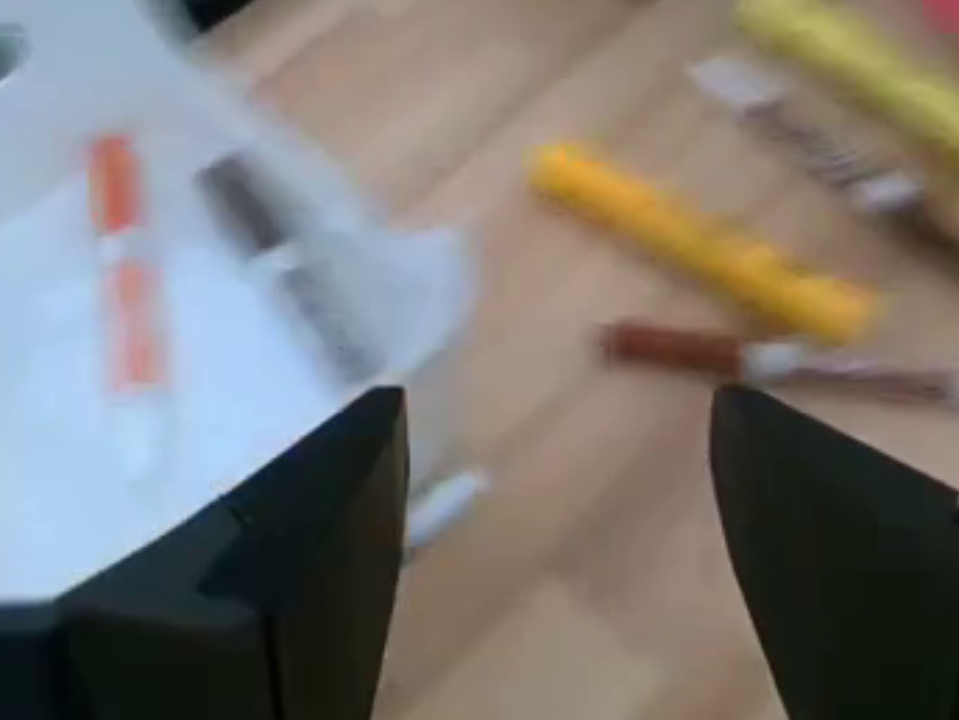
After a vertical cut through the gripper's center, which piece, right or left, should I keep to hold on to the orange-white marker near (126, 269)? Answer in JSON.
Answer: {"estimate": "left"}
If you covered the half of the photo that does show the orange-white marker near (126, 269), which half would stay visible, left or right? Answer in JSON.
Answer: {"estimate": "right"}
